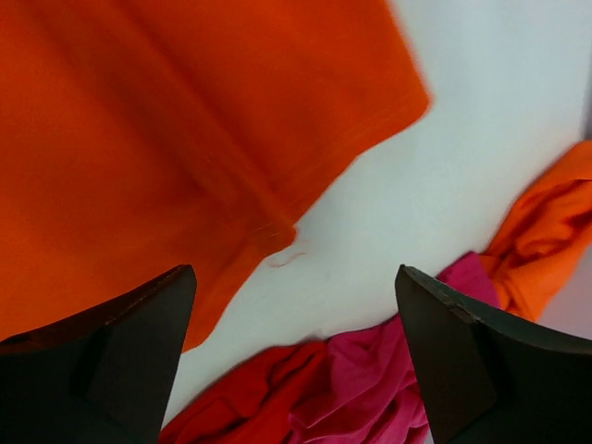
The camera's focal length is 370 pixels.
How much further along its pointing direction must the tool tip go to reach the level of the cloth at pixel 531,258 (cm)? 9.9 cm
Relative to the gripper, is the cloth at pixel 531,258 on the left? No
